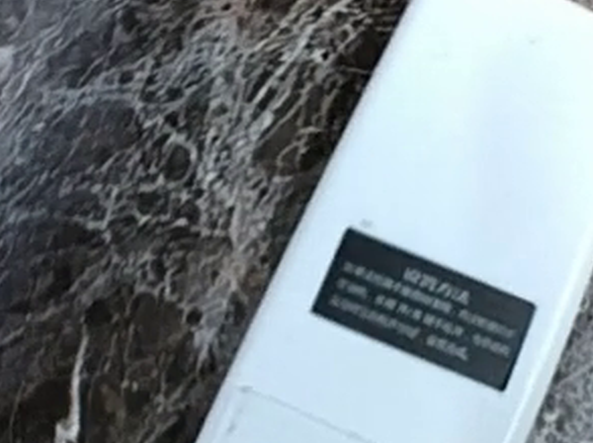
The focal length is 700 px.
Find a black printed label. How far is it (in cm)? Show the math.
Position in the image: (411, 304)
Endpoints: (329, 270), (519, 348)
Size in pixels = sqrt((519 - 329)**2 + (348 - 270)**2) = 205 px
Physical size ~ 3.6 cm
Depth = focal length * physical size / size in pixels = 700 * 3.6 / 205 = 12.3 cm
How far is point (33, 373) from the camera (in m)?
0.134
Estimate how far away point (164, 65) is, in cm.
14.9
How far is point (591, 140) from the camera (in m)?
0.128
